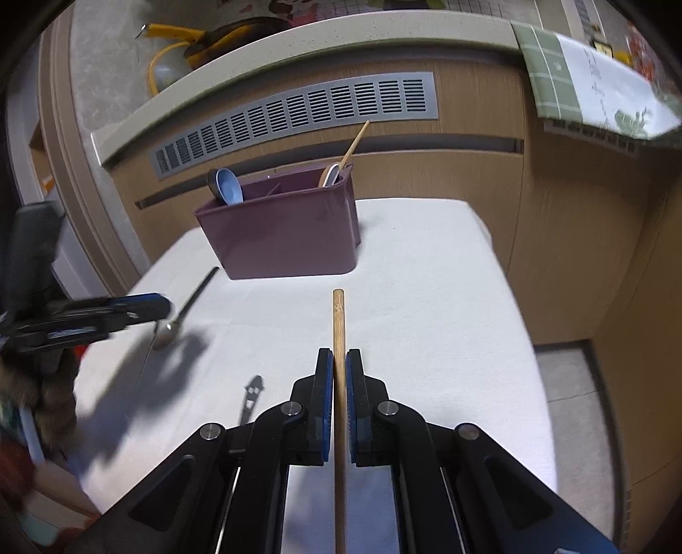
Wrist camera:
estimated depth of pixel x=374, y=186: 426 mm
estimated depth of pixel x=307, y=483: 137 mm
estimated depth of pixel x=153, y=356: 248 mm
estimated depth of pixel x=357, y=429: 72 mm
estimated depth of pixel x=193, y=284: 351 mm
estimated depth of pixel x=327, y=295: 275 mm
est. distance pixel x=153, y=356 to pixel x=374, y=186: 420 mm
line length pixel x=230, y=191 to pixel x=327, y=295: 191 mm
